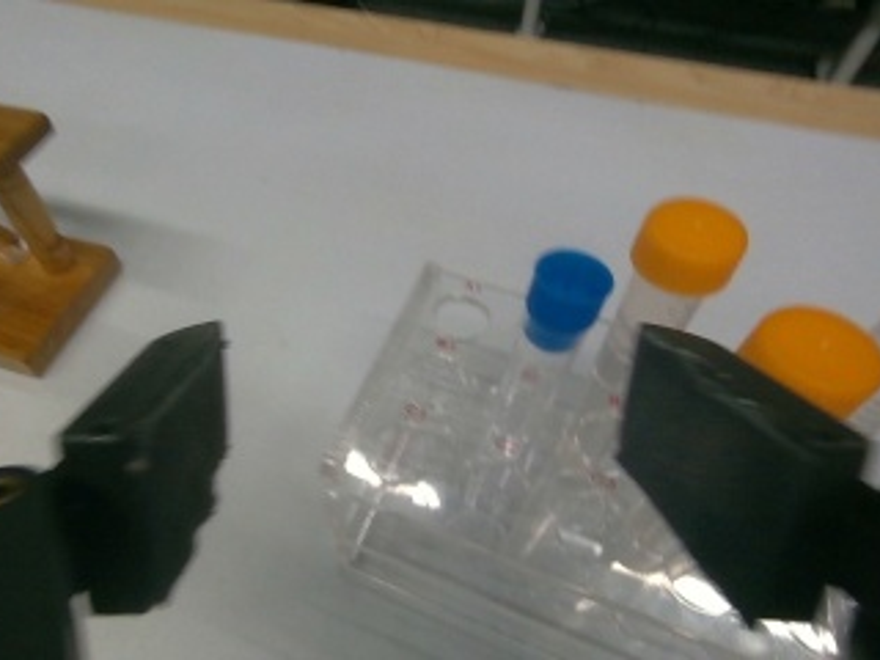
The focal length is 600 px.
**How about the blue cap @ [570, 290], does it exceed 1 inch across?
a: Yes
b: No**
b

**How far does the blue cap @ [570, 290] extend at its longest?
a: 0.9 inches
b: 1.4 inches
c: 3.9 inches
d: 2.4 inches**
a

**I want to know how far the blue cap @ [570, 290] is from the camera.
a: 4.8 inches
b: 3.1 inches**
a

